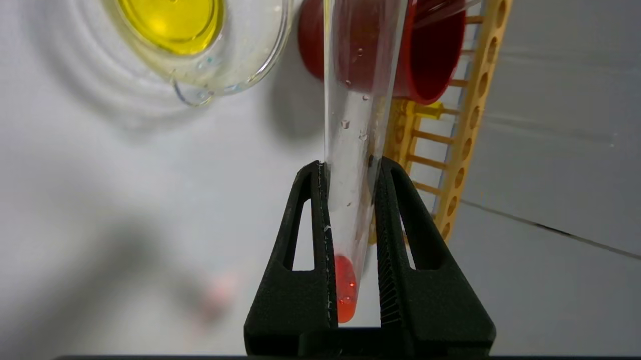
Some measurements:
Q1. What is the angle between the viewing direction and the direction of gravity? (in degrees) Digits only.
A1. 53

